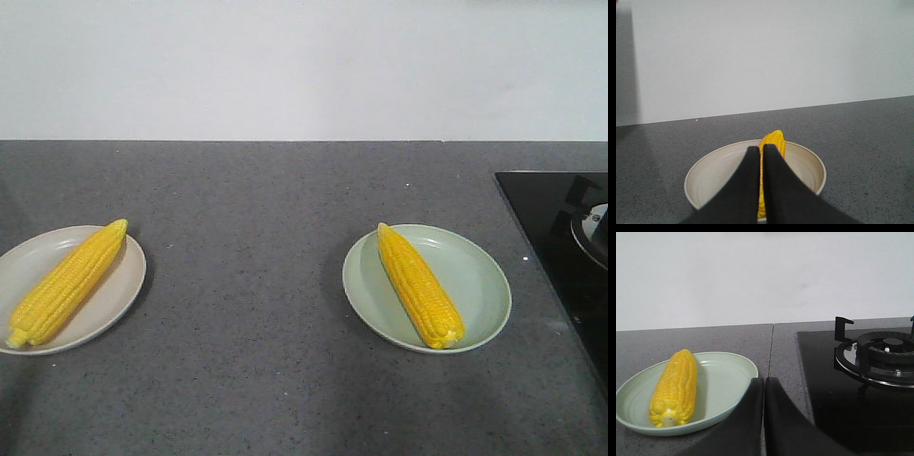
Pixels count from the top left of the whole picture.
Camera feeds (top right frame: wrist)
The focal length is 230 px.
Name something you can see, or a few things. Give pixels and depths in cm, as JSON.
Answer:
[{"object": "beige plate", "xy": [709, 168], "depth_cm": 37.4}, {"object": "corn", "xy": [775, 139], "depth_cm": 37.3}]

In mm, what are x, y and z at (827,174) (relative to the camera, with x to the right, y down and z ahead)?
(107, 111, 354)

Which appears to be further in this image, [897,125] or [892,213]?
[897,125]

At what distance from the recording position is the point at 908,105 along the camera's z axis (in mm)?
607

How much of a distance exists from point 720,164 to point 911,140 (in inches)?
14.04

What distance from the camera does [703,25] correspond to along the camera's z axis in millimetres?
621

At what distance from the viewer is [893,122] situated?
517 mm

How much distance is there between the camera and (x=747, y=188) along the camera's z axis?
7.7 centimetres

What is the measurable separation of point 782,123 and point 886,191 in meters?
0.289

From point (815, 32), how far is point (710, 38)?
29.5 centimetres

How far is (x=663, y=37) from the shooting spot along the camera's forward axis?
62.3 centimetres

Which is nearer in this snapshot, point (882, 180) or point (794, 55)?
point (882, 180)

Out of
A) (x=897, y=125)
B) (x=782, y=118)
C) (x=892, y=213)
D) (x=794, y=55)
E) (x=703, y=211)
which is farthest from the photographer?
(x=794, y=55)

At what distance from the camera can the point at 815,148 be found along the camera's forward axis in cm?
43.4

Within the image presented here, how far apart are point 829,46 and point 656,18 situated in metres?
0.475

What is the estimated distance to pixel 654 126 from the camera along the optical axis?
628 mm

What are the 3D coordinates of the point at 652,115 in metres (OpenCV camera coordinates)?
(-0.309, 0.038, 0.678)

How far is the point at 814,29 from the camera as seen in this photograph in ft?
2.121
